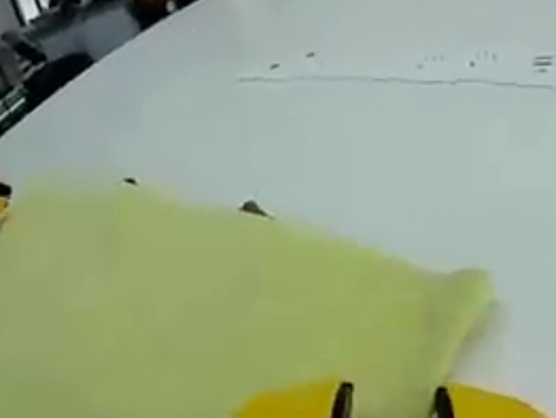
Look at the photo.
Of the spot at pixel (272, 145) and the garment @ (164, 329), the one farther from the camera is the spot at pixel (272, 145).
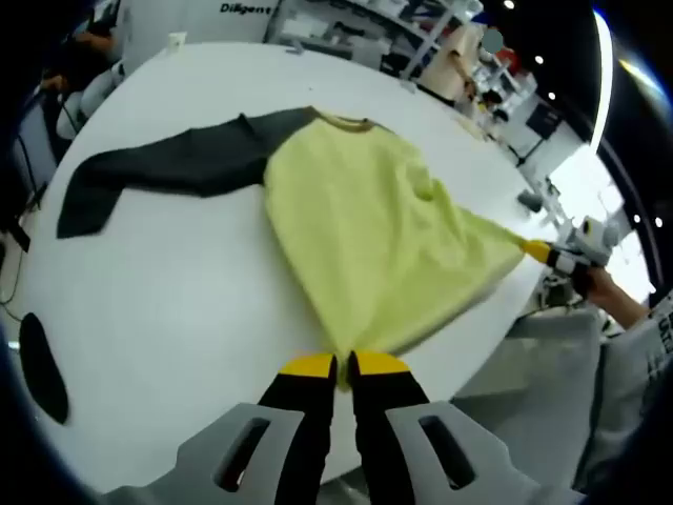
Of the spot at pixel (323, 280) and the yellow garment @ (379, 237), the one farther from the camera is the yellow garment @ (379, 237).
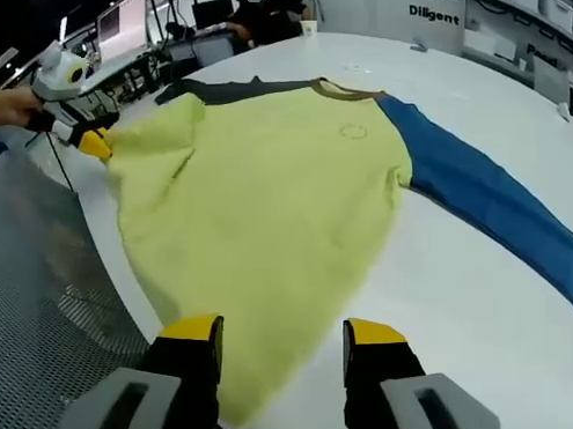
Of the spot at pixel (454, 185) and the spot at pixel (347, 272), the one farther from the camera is the spot at pixel (454, 185).
